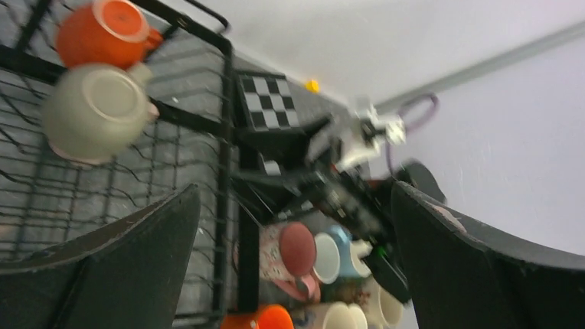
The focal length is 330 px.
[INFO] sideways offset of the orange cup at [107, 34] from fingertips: 0.140 metres to the left
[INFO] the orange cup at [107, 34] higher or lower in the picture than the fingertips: higher
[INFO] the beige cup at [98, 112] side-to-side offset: 0.133 metres to the left
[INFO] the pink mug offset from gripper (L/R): 0.014 metres to the left
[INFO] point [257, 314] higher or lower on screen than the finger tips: lower
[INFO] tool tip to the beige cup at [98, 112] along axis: 0.079 metres
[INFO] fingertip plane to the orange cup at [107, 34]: 0.141 metres
